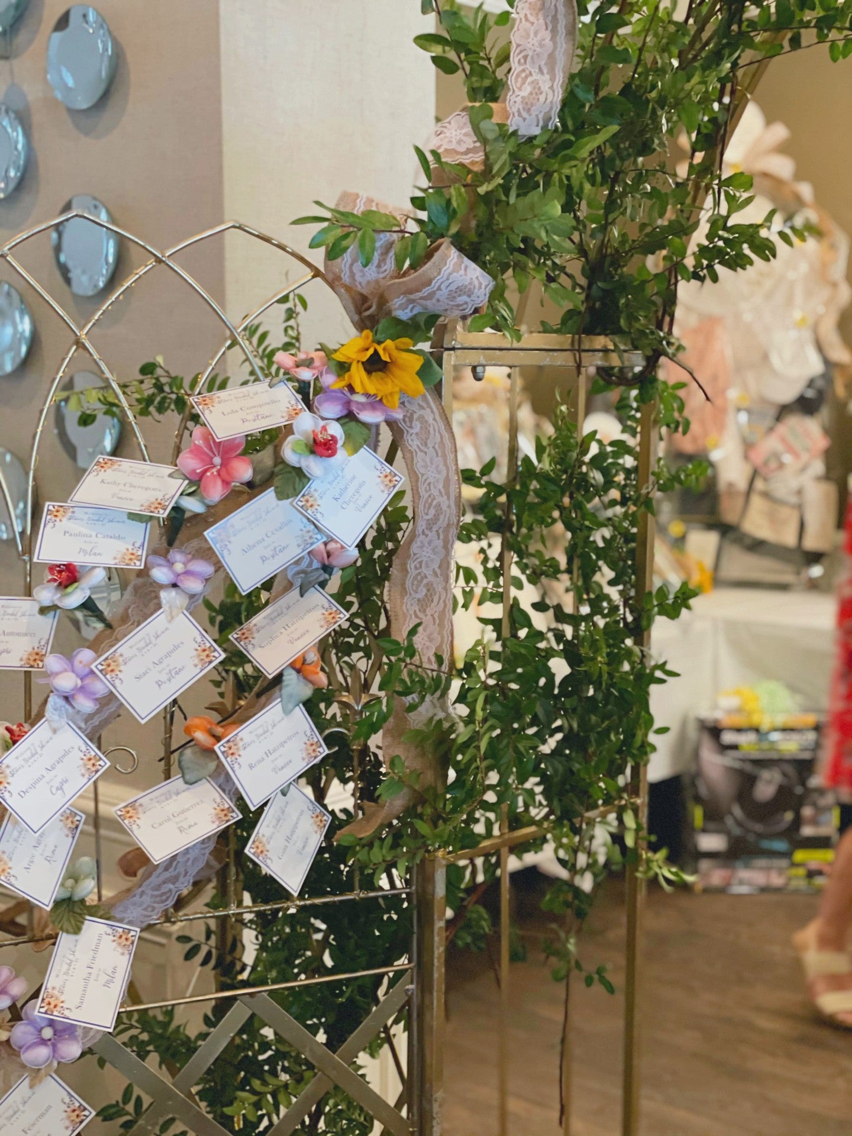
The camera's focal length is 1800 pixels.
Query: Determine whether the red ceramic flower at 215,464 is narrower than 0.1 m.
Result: yep
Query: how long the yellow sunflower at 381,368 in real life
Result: 0.08 m
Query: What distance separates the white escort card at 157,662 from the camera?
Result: 1.51 m
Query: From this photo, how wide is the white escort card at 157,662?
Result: 0.09 m
